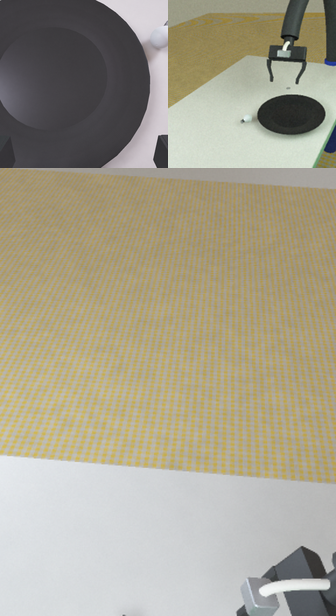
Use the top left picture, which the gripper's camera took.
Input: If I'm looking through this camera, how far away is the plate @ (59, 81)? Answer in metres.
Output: roughly 0.214 metres
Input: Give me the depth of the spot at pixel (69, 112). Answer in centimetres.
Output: roughly 20.3 centimetres
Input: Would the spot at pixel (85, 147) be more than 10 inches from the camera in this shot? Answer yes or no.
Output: no
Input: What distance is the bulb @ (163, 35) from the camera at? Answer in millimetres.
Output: roughly 216 millimetres
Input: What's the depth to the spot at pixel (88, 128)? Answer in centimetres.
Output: roughly 19.5 centimetres
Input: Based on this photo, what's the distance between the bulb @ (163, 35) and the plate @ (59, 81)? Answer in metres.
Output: roughly 0.154 metres
